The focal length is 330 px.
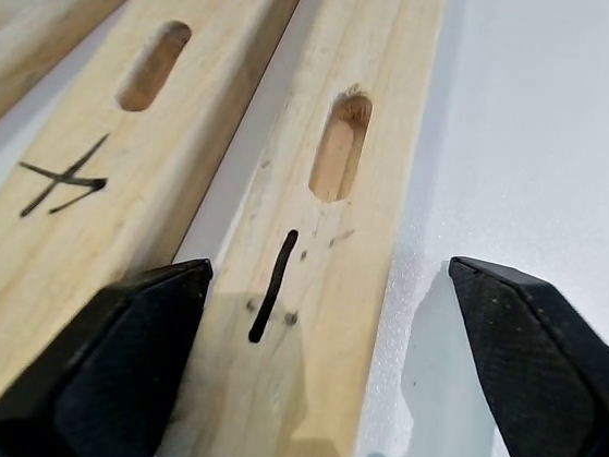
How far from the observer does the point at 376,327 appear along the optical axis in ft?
0.252

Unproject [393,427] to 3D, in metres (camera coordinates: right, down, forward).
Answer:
(0.025, 0.056, 0.089)

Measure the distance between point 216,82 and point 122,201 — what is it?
0.154 feet

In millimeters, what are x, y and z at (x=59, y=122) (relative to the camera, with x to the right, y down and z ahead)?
(-76, -32, 110)

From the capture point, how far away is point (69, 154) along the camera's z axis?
10.3 cm

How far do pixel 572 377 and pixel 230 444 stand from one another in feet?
0.218

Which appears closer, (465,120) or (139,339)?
(139,339)

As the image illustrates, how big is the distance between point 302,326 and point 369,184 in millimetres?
43

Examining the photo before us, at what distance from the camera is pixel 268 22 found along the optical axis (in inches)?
5.02

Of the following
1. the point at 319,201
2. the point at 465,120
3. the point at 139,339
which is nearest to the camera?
the point at 139,339

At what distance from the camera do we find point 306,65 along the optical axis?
114mm

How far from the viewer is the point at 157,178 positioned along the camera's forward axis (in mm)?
95

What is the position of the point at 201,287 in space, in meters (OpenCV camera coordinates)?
(-0.028, 0.016, 0.090)

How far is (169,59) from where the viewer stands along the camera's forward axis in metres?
0.126

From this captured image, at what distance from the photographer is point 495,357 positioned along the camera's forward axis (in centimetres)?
7.2

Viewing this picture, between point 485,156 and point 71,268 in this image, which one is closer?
point 71,268

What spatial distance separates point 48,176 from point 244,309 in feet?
0.230

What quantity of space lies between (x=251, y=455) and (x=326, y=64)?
0.113m

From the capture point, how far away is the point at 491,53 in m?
0.136

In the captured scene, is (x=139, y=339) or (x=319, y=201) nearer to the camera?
(x=139, y=339)

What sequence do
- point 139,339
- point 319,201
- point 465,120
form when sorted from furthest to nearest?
point 465,120, point 319,201, point 139,339

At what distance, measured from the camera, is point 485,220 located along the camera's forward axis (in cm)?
11.0
